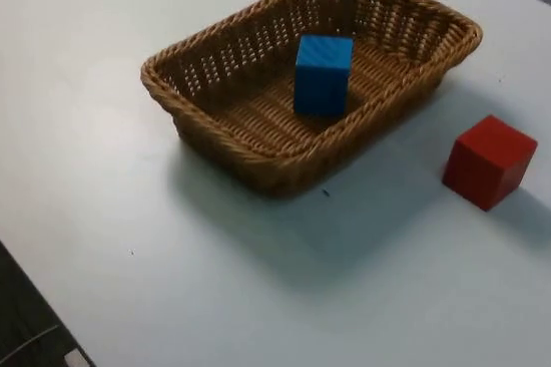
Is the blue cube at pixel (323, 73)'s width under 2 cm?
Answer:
no
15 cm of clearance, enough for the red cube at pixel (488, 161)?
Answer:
yes
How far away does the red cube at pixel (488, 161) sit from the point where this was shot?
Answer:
50.4 cm
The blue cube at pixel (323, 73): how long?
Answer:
7.5 cm
